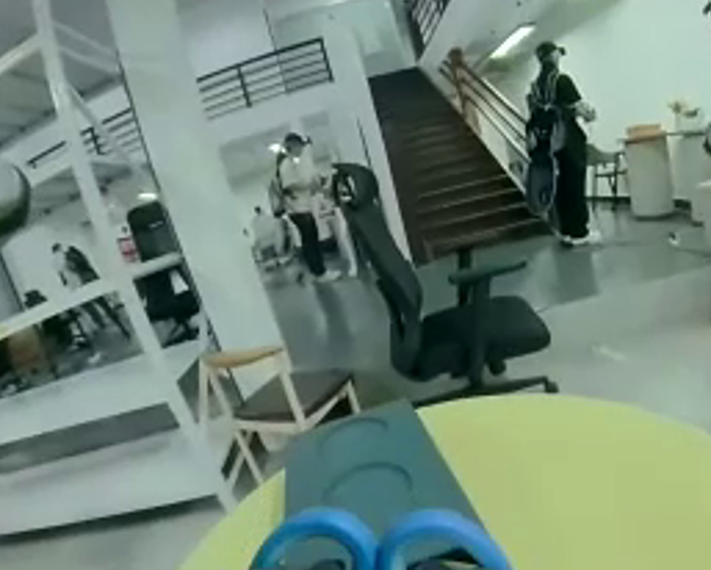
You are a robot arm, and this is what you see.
### Which is closest to the camera between pixel (x=120, y=507) and the teal sleeve at (x=363, y=457)?
the teal sleeve at (x=363, y=457)

### Which is closest to the camera between pixel (x=136, y=175) and pixel (x=264, y=145)?
pixel (x=136, y=175)

### Which is closest to the camera between pixel (x=643, y=493) and pixel (x=612, y=203)?
pixel (x=643, y=493)

